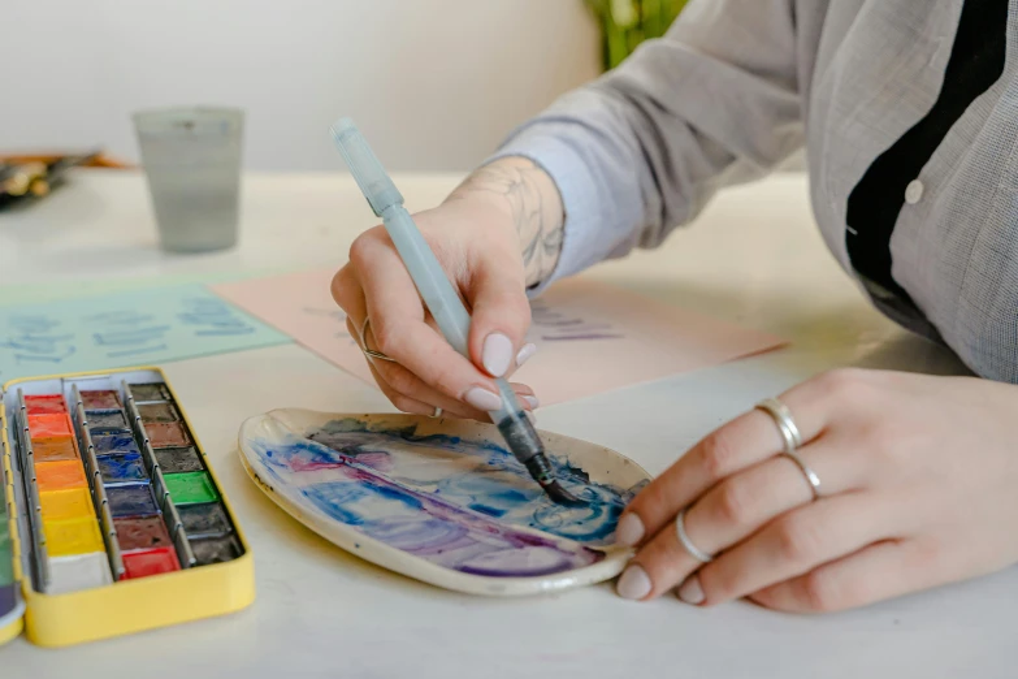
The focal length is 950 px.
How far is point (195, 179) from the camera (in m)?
0.848
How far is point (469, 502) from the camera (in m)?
0.400
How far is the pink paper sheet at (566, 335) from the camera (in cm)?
65.1
